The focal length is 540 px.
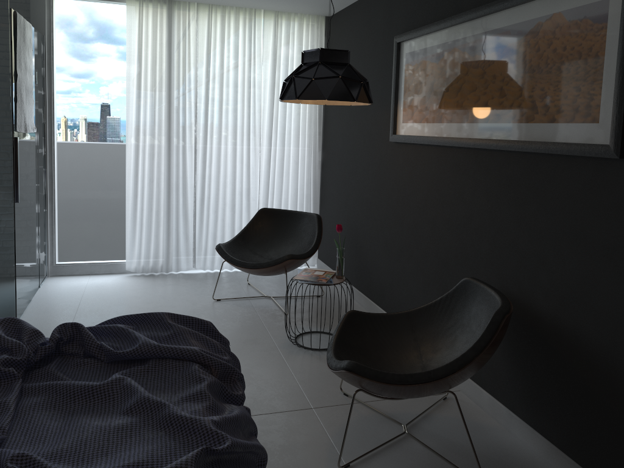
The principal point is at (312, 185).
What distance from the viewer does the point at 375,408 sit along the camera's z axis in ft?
8.98

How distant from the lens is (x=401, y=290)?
368 cm

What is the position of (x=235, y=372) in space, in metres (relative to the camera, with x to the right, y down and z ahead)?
(-0.27, 0.66, 1.92)

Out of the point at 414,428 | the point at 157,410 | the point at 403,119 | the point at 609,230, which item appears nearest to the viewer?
the point at 157,410

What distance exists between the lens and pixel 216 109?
199 inches

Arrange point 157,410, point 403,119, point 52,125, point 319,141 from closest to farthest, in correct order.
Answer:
point 157,410
point 403,119
point 52,125
point 319,141

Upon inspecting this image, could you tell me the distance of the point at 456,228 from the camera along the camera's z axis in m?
3.03

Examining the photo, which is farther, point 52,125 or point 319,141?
point 319,141

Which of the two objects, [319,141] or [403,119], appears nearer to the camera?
[403,119]

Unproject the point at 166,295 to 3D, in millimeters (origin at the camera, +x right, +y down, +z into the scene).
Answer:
(-1188, 898, 4400)

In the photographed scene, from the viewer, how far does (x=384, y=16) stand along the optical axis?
3.96 metres

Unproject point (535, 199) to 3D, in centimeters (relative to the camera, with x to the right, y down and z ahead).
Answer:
(100, 6, 241)

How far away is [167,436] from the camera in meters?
1.49

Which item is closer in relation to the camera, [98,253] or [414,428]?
[414,428]

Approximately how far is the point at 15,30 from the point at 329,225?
9.84 ft

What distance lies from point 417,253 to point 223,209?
7.43 ft

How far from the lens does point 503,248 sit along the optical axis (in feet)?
8.63

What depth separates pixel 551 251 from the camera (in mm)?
2317

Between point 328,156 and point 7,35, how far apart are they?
2810mm

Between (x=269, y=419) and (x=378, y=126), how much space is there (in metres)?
2.27

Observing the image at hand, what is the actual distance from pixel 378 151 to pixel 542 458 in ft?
7.52

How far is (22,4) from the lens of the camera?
15.0 ft

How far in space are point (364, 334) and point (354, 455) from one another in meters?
0.59
